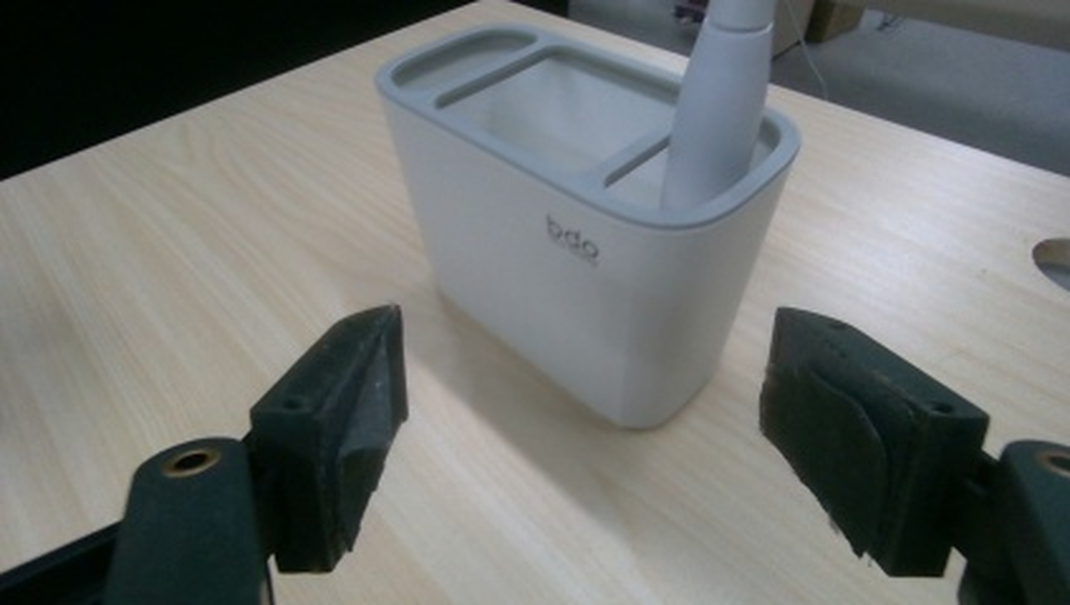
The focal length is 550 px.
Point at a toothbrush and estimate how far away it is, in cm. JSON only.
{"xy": [725, 76], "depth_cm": 13.8}
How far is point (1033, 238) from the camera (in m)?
0.298
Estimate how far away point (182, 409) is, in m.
0.245
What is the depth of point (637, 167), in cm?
16.8
